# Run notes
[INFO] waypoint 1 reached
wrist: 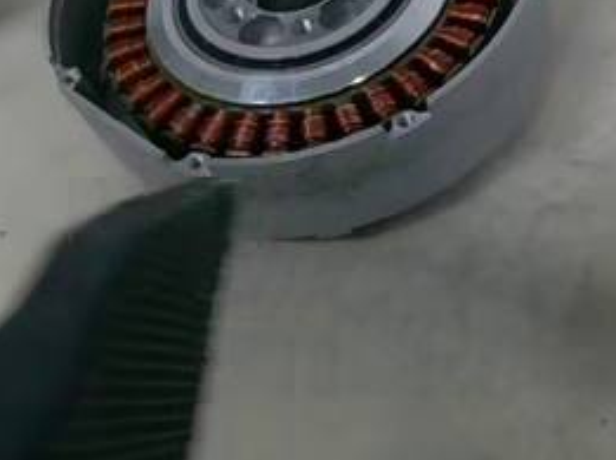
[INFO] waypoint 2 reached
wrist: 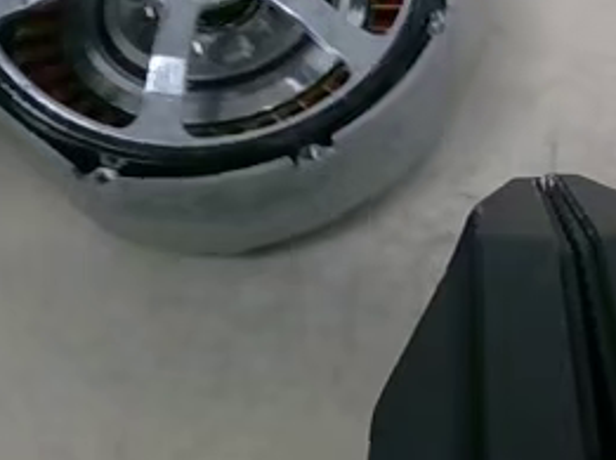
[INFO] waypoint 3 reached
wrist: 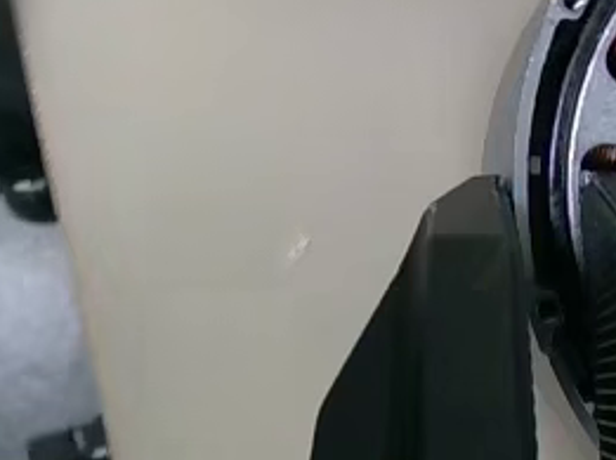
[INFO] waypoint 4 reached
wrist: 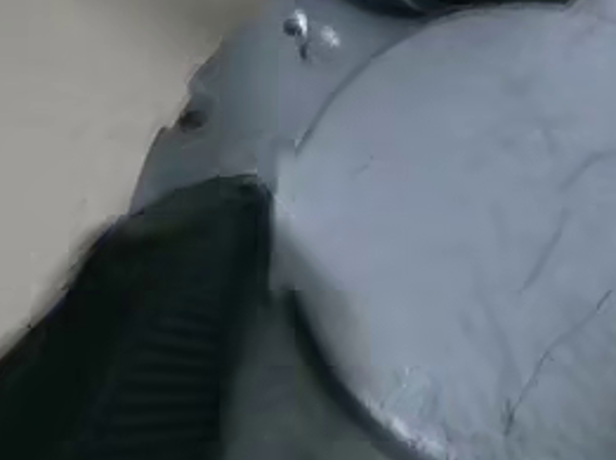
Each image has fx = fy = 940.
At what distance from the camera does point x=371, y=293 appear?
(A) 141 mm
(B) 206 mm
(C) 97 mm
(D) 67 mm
C

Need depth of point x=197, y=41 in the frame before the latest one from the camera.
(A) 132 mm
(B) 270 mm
A

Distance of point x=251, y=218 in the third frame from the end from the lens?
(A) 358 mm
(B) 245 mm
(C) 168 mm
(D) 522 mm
C

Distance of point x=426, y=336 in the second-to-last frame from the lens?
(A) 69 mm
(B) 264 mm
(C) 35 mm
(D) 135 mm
A

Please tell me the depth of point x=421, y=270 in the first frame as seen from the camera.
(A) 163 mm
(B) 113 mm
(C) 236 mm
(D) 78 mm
A

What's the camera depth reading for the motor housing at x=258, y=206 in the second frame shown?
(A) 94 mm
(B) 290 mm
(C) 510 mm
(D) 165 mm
D

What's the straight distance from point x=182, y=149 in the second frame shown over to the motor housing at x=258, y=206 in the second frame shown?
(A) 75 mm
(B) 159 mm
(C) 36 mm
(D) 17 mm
D

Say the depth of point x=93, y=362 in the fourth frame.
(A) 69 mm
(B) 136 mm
A

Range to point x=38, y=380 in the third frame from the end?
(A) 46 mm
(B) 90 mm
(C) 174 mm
C

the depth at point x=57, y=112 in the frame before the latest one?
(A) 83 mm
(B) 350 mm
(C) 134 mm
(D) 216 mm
C

